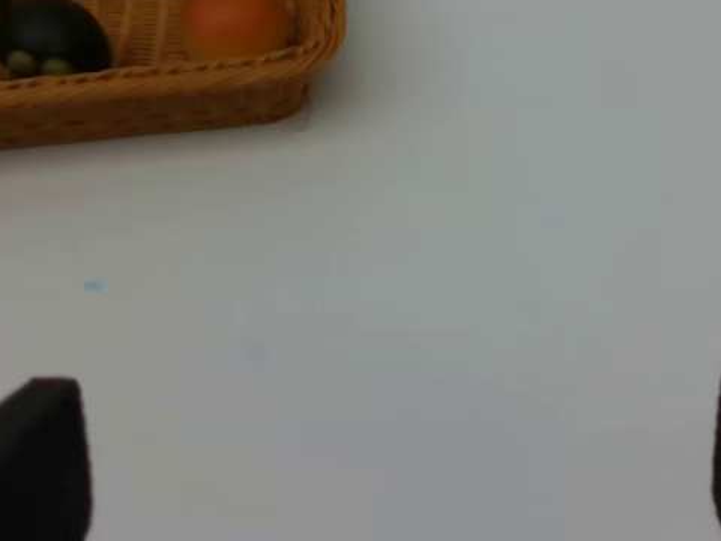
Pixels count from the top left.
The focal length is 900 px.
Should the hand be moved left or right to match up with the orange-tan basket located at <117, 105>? left
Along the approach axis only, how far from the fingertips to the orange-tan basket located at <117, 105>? 39.4 centimeters
